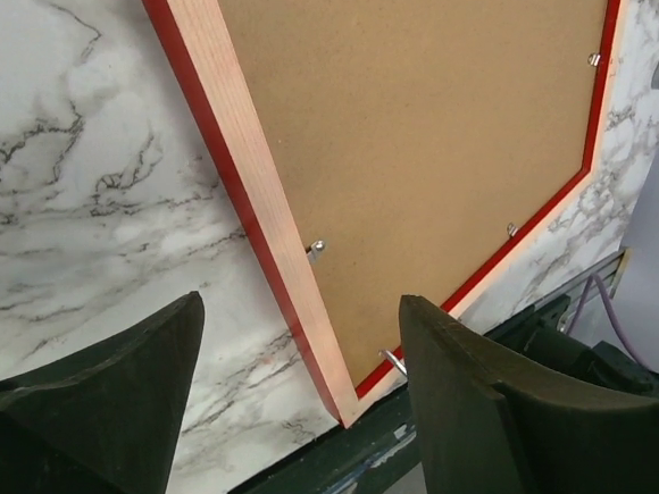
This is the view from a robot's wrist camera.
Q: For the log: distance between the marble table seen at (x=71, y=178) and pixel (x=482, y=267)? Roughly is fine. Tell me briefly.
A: The 3D distance between the marble table seen at (x=71, y=178) and pixel (x=482, y=267) comes to 30cm.
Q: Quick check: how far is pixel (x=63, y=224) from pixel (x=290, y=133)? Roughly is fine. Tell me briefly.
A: distance from pixel (x=63, y=224) to pixel (x=290, y=133) is roughly 9cm
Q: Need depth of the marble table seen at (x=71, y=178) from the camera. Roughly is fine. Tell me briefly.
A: Seen from the camera, the marble table seen at (x=71, y=178) lies at a depth of 15cm.
